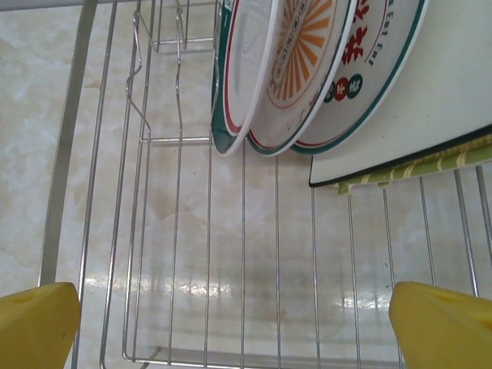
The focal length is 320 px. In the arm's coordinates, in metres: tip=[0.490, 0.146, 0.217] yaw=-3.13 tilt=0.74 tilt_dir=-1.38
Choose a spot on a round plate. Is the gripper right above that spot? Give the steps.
Round plate: pixel (390, 10)
Spot straight below the gripper: (269, 277)
Gap right in the picture ≈ 0.085 m
Gap up in the picture ≈ 0.156 m
Picture right, in the arm's axes = (cos(yaw), sin(yaw)) = (cos(-3.13), sin(-3.13)) = (-1.000, -0.012)
Picture up, in the arm's axes = (-sin(yaw), cos(yaw)) = (0.012, -1.000)
Move = gap right · picture right + gap up · picture up = 0.085 · (-1.000, -0.012) + 0.156 · (0.012, -1.000) = (-0.083, -0.157) m
Target = tip + move = (0.490, 0.146) + (-0.083, -0.157) = (0.407, -0.011) m
Distance to move = √((-0.083)² + (-0.157)²) = 0.178 m
Lined up (within 0.02 m)? 0.178 ≥ 0.02, so no
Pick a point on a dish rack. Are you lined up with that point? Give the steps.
Dish rack: pixel (291, 267)
Spot straight below the gripper: (269, 277)
Gap right in the picture ≈ 0.020 m
Gap up in the picture ≈ 0.009 m
Picture right, in the arm's axes = (cos(yaw), sin(yaw)) = (cos(-3.13), sin(-3.13)) = (-1.000, -0.012)
Picture up, in the arm's axes = (-sin(yaw), cos(yaw)) = (0.012, -1.000)
Move = gap right · picture right + gap up · picture up = 0.020 · (-1.000, -0.012) + 0.009 · (0.012, -1.000) = (-0.020, -0.009) m
Target = tip + move = (0.490, 0.146) + (-0.020, -0.009) = (0.470, 0.137) m
Distance to move = √((-0.020)² + (-0.009)²) = 0.022 m
Lined up (within 0.02 m)? 0.022 ≥ 0.02, so no
